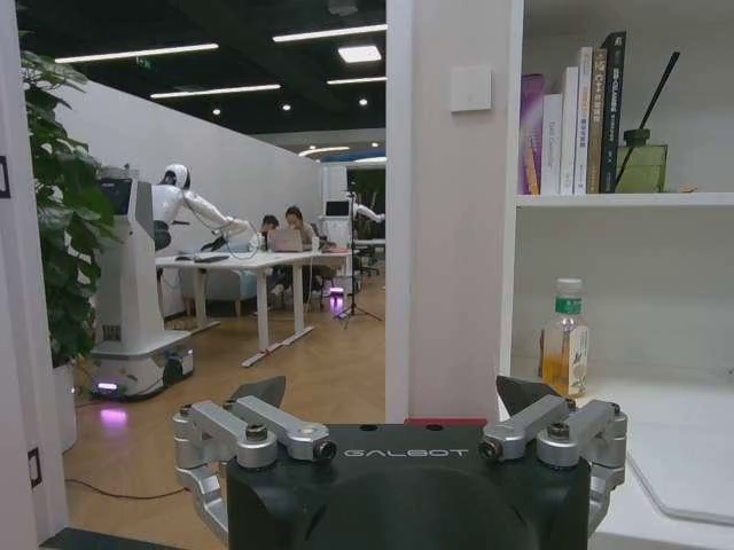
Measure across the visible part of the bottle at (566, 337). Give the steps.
True size ≈ 6.9 cm
Edges: (544, 336), (587, 338)
Size in pixels = √((587 - 544)² + (338 - 336)²) = 43 px
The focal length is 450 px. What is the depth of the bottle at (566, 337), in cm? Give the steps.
Depth = focal length · true size / size in pixels = 450 · 6.9 / 43 = 72.2 cm
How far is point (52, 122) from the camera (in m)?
1.94
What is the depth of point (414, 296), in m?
1.06
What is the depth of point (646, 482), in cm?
51.8
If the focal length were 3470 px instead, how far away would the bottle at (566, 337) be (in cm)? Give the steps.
Depth = focal length · true size / size in pixels = 3470 · 6.9 / 43 = 556.8 cm
